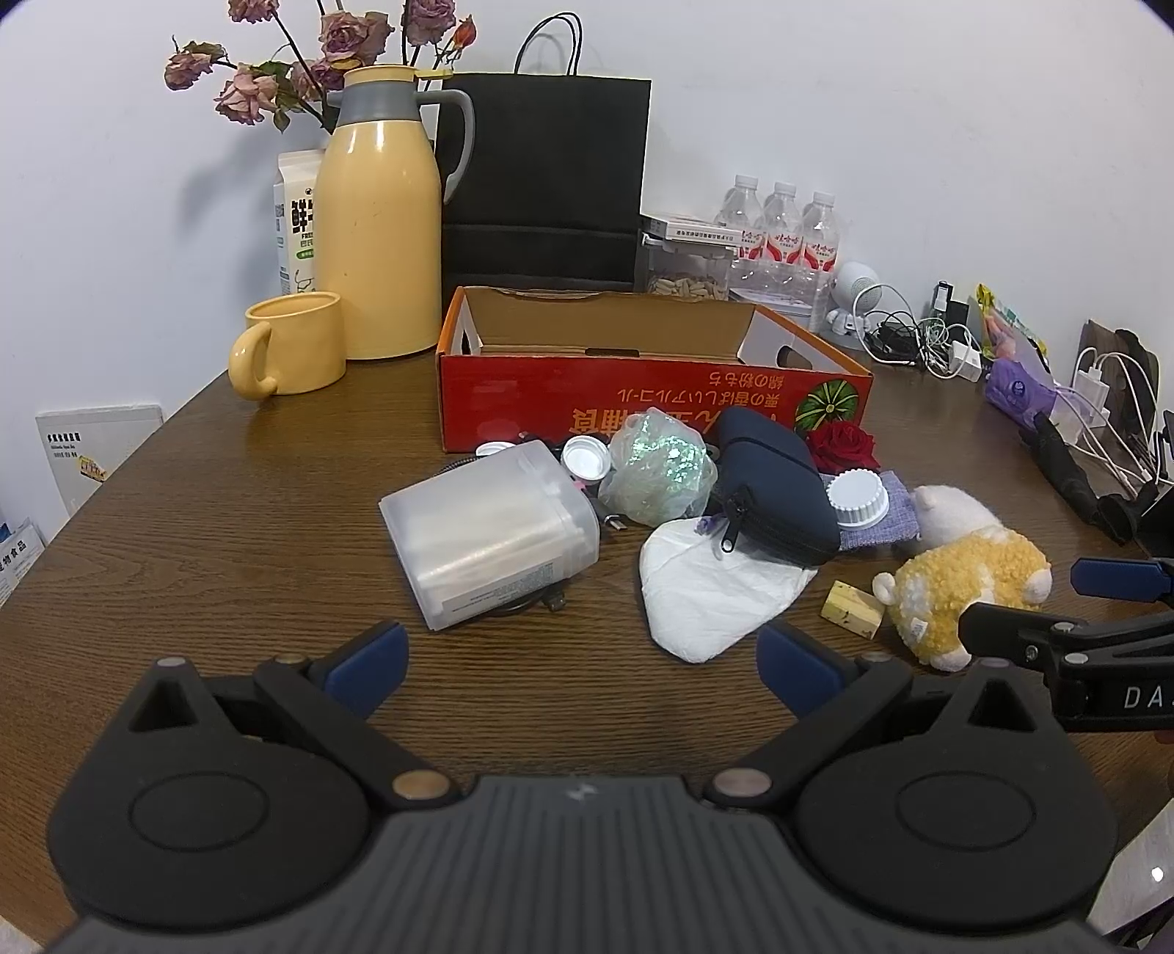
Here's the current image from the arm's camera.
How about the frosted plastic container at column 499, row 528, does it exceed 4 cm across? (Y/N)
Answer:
Y
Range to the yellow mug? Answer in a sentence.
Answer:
As far as I can tell, the yellow mug is 42.1 cm from the camera.
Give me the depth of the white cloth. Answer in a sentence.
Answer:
The scene depth at the white cloth is 24.5 cm.
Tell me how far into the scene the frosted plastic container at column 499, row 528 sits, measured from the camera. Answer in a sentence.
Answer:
The distance between the lens and the frosted plastic container at column 499, row 528 is 22.4 cm.
